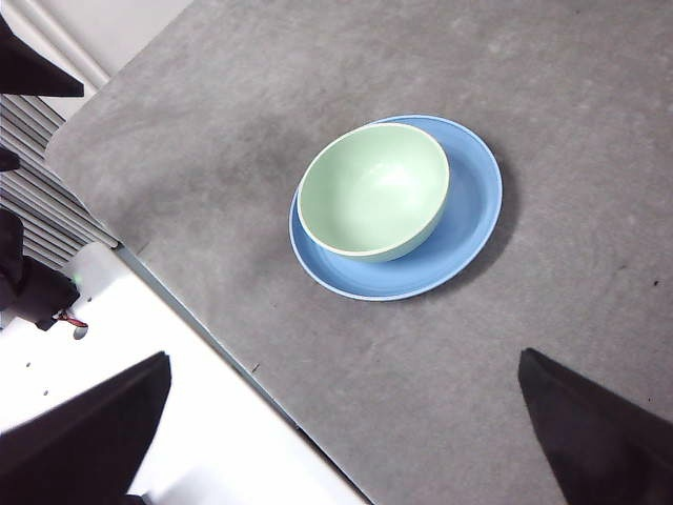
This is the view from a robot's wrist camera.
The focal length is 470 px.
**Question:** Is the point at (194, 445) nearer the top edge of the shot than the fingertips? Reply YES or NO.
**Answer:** NO.

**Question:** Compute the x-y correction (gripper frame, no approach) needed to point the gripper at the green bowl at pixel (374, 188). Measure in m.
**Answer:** The sideways and vertical offset from the gripper's axis to the green bowl at pixel (374, 188) is 0.029 m to the right and 0.038 m down.

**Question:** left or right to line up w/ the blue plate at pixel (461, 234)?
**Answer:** Right, as far as I can tell.

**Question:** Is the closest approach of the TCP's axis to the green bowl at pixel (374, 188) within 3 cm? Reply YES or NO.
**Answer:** NO

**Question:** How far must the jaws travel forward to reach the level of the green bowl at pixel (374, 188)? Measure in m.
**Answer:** 0.346 m along the approach axis.

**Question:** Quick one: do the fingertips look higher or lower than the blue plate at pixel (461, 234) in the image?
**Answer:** The fingertips are lower in the image.

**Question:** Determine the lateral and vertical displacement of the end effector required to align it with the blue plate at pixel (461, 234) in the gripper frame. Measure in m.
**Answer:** You'd move 0.101 m to the right and 0.064 m down.

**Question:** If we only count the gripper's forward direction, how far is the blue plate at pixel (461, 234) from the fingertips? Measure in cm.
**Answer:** 28.8 cm ahead.

